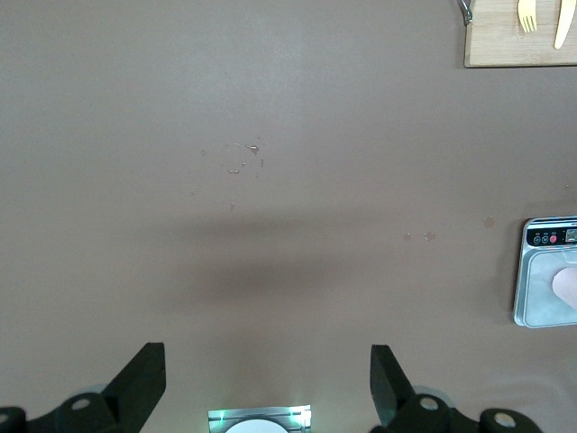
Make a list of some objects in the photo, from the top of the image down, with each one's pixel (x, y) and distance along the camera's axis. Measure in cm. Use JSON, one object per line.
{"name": "wooden cutting board", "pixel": [495, 36], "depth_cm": 52.4}
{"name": "silver digital scale", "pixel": [546, 286], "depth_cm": 60.4}

